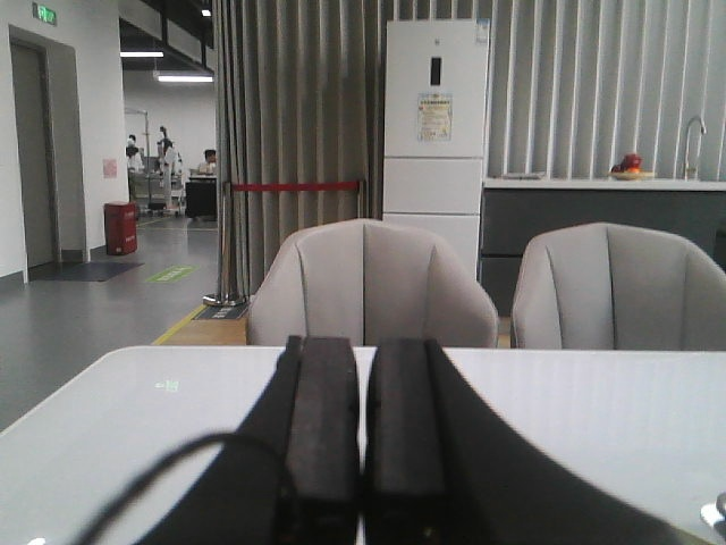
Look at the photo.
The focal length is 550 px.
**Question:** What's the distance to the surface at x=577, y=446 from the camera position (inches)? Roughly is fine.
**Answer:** 23 in.

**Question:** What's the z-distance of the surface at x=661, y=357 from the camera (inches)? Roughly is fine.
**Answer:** 34 in.

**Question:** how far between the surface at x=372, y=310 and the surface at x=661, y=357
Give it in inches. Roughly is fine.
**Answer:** 22 in.

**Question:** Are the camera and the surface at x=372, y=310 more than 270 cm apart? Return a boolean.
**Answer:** False

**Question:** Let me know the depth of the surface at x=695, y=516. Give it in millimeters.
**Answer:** 467 mm.

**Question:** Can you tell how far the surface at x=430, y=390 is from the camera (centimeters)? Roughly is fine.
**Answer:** 9 cm.

